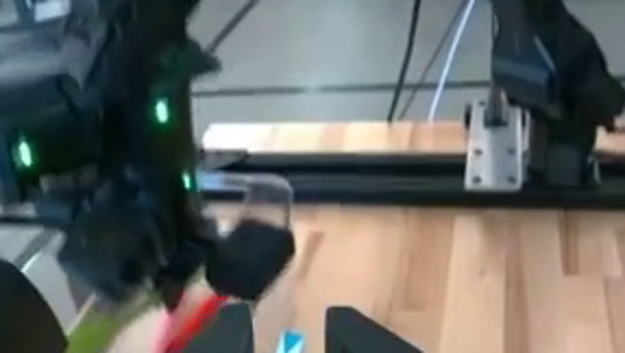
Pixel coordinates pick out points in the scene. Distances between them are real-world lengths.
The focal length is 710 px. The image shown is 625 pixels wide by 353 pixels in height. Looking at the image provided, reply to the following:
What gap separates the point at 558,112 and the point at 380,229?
7.16 inches

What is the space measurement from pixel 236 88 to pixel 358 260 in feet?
8.513

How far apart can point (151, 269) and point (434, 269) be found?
274 mm

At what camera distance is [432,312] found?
565 millimetres

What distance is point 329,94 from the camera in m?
2.961

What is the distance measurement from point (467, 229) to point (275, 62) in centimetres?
277.2

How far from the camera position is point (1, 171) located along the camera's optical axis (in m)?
0.377

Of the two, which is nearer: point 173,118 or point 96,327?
point 173,118

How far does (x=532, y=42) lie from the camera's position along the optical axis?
595 mm

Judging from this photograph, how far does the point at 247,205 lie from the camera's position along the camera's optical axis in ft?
2.287

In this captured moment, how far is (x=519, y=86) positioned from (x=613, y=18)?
2.916 meters

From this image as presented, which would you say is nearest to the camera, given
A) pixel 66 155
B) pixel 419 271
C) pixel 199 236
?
pixel 66 155

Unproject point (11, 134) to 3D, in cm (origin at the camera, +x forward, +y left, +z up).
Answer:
(37.3, 16.6, 2.4)

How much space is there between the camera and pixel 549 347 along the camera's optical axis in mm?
521

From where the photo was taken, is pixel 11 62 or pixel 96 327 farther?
pixel 96 327

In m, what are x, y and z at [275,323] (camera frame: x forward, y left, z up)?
(0.573, 0.032, -0.120)

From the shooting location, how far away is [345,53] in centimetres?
333.5

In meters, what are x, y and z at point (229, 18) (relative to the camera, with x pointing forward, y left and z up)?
(3.945, 0.472, 0.876)

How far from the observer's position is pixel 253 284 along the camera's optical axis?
0.453 m

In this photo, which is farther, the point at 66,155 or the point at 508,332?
the point at 508,332

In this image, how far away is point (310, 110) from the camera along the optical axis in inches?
112.79

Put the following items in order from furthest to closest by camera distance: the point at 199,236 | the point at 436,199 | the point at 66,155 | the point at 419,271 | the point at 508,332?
the point at 436,199
the point at 419,271
the point at 508,332
the point at 199,236
the point at 66,155

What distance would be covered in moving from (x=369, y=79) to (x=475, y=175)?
7.816ft
